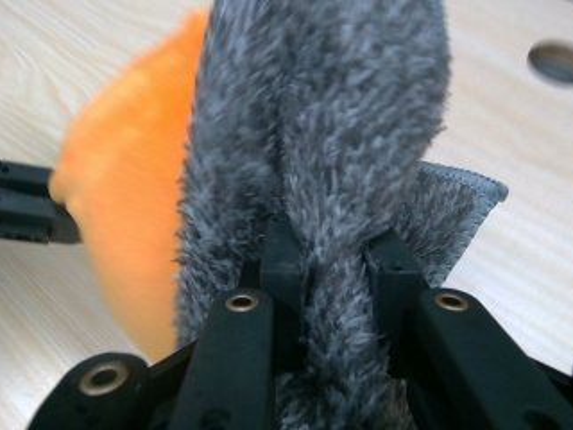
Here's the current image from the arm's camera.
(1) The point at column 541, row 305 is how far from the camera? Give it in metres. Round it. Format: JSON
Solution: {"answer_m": 0.21}
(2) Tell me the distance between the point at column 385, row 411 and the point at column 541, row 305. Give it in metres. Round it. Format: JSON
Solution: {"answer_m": 0.18}
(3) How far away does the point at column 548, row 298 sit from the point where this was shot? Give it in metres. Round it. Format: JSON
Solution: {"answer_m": 0.22}
